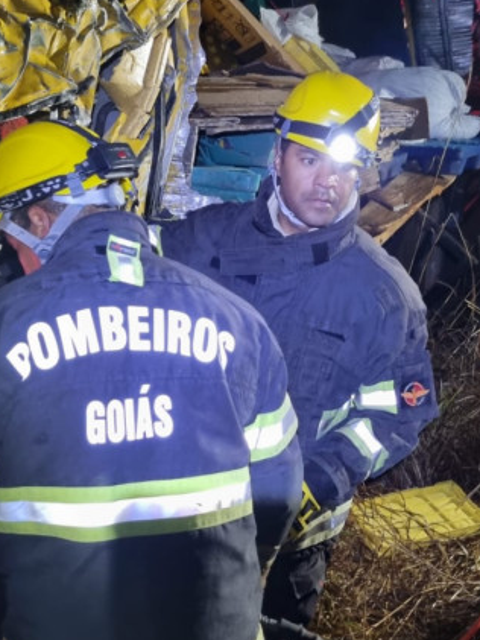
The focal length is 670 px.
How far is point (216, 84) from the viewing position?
16.5 ft

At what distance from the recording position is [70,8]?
9.54 feet

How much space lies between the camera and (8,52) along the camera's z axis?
2512 millimetres

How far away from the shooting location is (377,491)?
15.8 ft

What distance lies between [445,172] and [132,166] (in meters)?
4.73

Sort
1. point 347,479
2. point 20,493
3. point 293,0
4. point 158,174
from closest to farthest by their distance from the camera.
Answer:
point 20,493 → point 347,479 → point 158,174 → point 293,0

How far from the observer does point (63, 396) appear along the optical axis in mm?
1552

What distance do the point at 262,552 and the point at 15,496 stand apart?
966mm

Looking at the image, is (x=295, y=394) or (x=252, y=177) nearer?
(x=295, y=394)

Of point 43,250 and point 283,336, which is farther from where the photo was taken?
point 283,336

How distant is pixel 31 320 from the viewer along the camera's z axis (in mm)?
1564

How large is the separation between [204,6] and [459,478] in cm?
413

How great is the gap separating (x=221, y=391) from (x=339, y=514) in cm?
135

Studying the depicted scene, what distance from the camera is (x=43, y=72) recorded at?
2.66 meters

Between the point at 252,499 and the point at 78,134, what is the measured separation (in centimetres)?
118

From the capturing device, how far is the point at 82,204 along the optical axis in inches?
74.5

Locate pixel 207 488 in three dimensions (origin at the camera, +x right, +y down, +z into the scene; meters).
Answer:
(-0.08, 0.40, 1.60)

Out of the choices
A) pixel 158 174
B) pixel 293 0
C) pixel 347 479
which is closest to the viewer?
pixel 347 479

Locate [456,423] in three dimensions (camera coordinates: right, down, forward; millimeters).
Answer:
(1713, 820, 5333)

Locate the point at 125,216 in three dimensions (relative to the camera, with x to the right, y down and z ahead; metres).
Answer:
(-0.31, -0.28, 1.82)

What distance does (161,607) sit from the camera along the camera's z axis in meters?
1.57

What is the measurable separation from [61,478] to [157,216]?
289 cm
